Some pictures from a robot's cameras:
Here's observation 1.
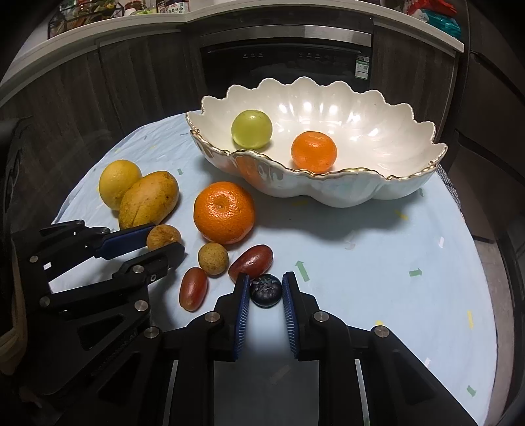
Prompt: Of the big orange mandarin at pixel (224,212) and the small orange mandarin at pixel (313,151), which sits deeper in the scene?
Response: the small orange mandarin

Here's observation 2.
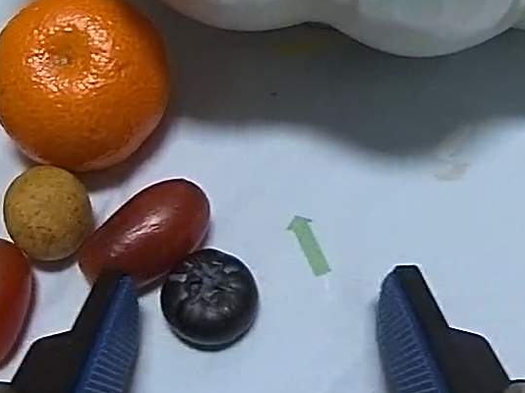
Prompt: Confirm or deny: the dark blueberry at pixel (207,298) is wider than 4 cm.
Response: no

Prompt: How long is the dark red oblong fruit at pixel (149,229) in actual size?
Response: 3.2 cm

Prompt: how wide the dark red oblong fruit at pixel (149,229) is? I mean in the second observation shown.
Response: 1.8 cm

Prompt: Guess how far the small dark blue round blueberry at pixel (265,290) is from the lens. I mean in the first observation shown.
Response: 11.9 cm

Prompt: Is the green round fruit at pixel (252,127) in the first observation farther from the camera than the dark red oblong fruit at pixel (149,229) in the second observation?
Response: yes

